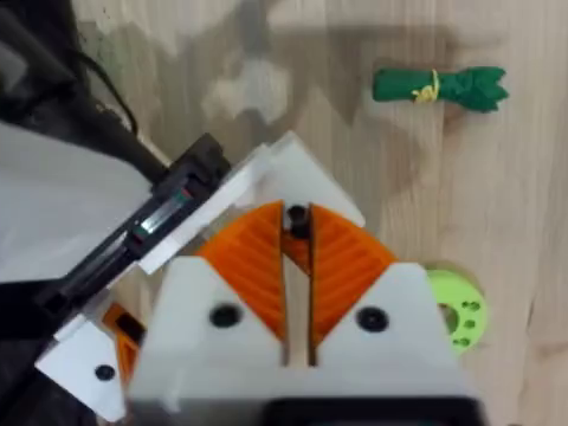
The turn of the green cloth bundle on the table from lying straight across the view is 0 degrees.
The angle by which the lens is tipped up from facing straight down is 20 degrees.
